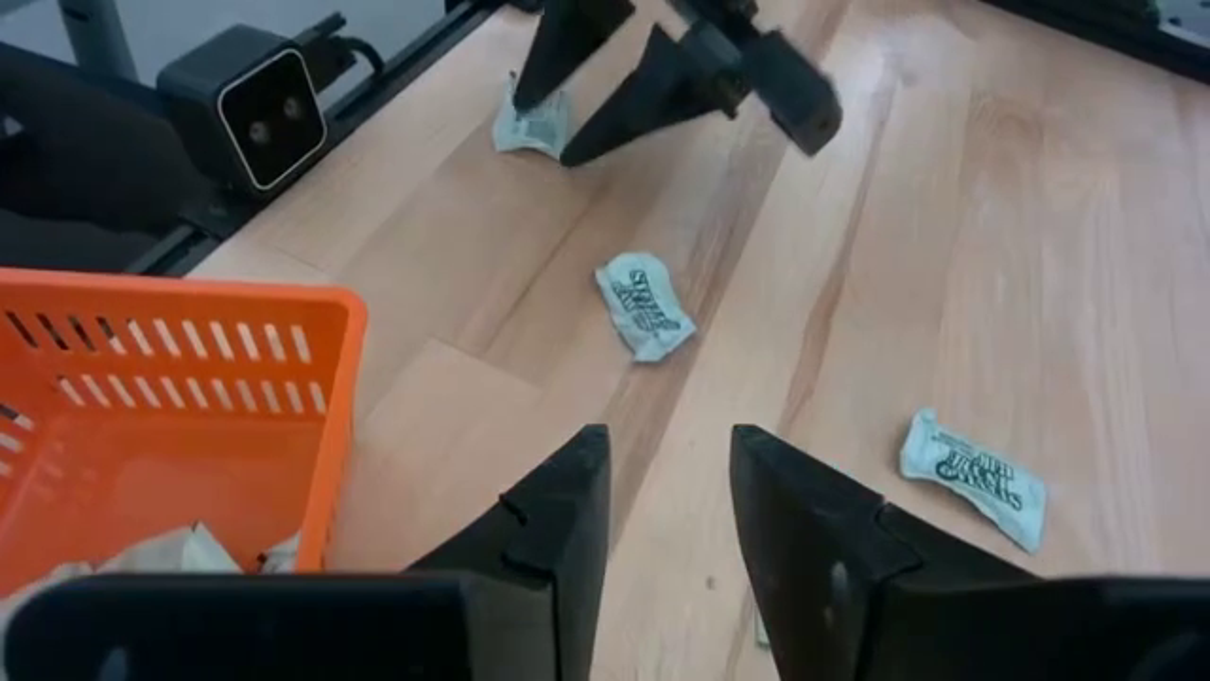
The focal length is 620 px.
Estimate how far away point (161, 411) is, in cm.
19.0
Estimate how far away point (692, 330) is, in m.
0.239
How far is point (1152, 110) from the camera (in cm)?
40.5
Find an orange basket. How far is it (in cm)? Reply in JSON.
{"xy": [178, 379], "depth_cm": 18.0}
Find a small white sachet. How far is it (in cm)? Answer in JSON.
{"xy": [942, 460], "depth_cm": 22.4}
